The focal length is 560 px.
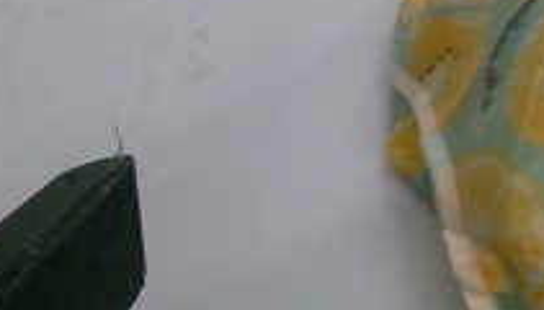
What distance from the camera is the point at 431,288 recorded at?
181mm

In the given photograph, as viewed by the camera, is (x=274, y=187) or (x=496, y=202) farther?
(x=274, y=187)

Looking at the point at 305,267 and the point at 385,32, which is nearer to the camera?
the point at 305,267

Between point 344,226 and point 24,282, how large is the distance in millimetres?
142

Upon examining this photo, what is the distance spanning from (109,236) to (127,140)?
0.489 ft

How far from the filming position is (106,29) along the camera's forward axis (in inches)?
10.58

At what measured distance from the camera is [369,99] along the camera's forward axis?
0.751 ft

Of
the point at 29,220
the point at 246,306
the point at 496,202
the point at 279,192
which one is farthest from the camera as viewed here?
the point at 279,192

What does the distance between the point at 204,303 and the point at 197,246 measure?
2.1 cm

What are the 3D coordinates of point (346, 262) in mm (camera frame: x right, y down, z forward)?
(26, 36, 190)

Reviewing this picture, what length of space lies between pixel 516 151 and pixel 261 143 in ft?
0.345

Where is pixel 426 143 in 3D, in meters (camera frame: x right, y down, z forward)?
(0.050, -0.004, 0.177)

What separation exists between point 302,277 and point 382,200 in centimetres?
4.1

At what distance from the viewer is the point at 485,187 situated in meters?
0.151

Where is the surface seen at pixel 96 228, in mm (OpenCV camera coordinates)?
(-25, 10, 82)

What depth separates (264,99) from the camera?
235 millimetres

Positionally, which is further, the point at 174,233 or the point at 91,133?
the point at 91,133

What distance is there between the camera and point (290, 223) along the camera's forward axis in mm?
201

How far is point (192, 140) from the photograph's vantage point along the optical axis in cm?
22.6

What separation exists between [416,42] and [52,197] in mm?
152

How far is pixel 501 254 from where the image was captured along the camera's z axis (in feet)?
0.491

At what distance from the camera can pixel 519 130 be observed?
0.142 metres

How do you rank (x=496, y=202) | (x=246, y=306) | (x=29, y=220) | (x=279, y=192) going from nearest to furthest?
(x=29, y=220)
(x=496, y=202)
(x=246, y=306)
(x=279, y=192)
